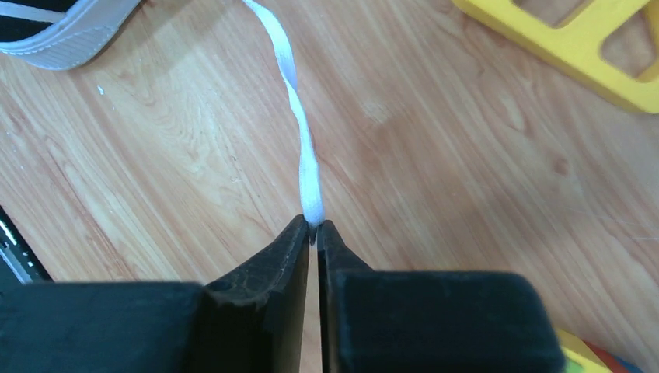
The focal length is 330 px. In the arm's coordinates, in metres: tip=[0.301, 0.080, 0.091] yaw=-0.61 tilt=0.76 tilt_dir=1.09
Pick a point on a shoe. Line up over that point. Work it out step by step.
Shoe: at (56, 31)
Spot straight below the gripper: (332, 196)
Offset right in the image ≈ -0.163 m
Offset up in the image ≈ 0.104 m
Image right, in the arm's axes = (cos(yaw), sin(yaw)) = (cos(-0.61), sin(-0.61)) = (0.820, -0.573)
Image up, in the arm's axes = (-sin(yaw), cos(yaw)) = (0.573, 0.820)
Move = offset right × image right + offset up × image up = -0.163 × (0.820, -0.573) + 0.104 × (0.573, 0.820) = (-0.074, 0.179) m
Target = tip + move = (0.301, 0.080) + (-0.074, 0.179) = (0.227, 0.259) m
Distance to move = √((-0.074)² + 0.179²) = 0.194 m
Lined up before the move (within 0.02 m)? 0.194 ≥ 0.02, so no
